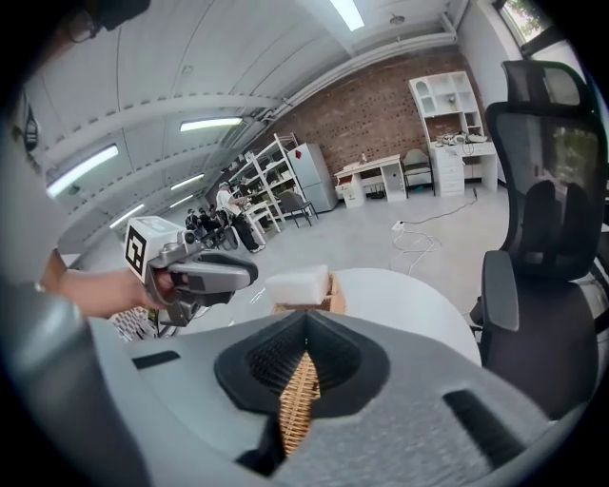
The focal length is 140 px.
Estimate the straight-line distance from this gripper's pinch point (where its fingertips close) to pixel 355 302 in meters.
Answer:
0.26

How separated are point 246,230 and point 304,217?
155.7 centimetres

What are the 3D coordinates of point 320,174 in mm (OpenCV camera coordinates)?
(323, -1353, 2942)

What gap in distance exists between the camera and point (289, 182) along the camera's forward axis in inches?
143.90

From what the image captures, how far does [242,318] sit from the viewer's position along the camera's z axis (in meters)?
1.36

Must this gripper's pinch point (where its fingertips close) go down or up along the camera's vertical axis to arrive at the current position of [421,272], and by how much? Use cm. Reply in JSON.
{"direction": "down", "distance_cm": 24.2}

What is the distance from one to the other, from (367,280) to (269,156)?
14.211 ft

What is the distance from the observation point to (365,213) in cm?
240.4

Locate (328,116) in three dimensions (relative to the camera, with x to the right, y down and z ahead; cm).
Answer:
(50.4, -259.0, 251.8)

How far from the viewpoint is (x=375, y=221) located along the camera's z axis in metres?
2.03

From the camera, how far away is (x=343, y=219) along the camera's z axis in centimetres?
258.0

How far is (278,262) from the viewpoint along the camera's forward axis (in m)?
2.15

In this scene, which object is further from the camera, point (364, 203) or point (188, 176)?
point (188, 176)

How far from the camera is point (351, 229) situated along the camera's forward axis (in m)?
2.12

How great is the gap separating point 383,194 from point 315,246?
77.63 inches

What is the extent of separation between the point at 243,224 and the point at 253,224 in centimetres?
28.8

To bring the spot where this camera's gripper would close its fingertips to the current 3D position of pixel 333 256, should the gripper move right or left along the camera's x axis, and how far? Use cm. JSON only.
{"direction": "right", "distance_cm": 35.3}

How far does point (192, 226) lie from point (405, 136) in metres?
6.57

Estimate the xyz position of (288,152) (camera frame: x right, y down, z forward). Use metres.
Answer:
(-0.362, -1.859, 2.876)

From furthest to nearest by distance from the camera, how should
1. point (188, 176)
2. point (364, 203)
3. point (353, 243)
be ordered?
point (188, 176) > point (364, 203) > point (353, 243)

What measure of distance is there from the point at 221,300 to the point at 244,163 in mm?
4724

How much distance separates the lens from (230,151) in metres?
4.24

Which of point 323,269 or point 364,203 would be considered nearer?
point 323,269

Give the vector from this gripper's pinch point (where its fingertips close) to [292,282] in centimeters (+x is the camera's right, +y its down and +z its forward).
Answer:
(-1.5, 2.6, 13.0)

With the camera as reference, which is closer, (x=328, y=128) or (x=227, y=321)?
(x=227, y=321)

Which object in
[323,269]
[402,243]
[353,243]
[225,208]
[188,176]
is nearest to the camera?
[323,269]

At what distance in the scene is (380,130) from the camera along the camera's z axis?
221.3cm
